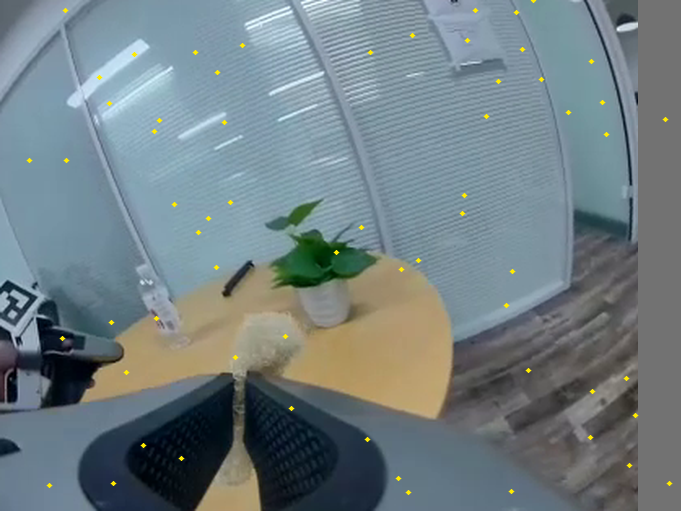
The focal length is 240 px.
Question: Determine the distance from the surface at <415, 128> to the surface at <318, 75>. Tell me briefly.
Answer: Somewhere around 44.8 centimeters.

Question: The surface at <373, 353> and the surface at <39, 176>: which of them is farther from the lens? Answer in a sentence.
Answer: I'd go with the surface at <39, 176>.

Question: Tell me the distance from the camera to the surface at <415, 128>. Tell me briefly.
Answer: Approximately 97.4 centimeters.

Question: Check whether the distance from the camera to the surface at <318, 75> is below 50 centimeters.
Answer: nope

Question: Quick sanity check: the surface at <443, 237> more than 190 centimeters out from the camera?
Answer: nope

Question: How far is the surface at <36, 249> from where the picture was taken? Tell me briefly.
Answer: About 94.7 centimeters.

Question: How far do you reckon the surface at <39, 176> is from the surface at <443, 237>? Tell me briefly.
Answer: Roughly 225.3 centimeters.

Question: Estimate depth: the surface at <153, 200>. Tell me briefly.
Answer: Somewhere near 97.2 centimeters.

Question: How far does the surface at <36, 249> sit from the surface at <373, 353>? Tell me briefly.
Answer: Approximately 202.5 centimeters.

